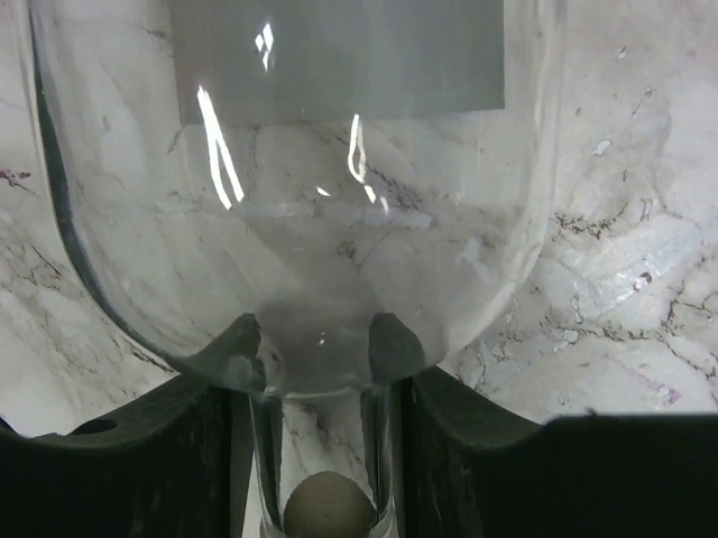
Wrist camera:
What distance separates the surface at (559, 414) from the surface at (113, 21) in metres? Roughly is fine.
0.18

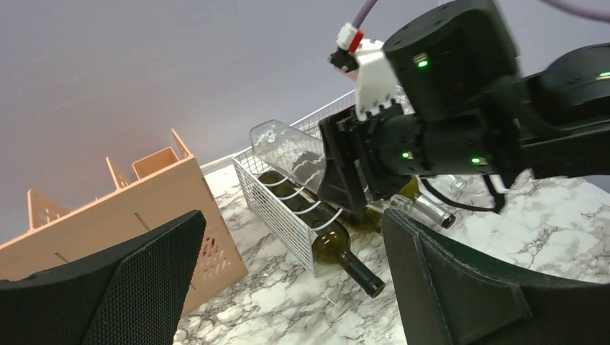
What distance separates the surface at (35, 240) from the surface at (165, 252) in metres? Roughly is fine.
0.28

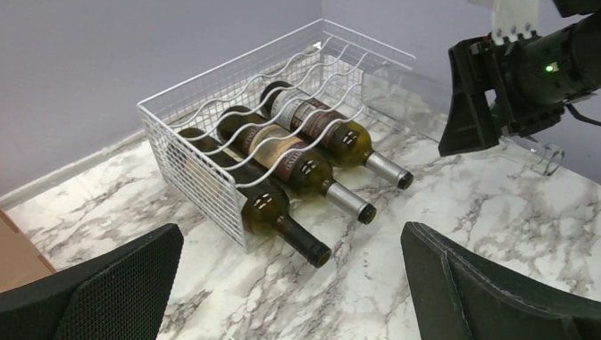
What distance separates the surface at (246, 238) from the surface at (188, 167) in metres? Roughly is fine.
0.13

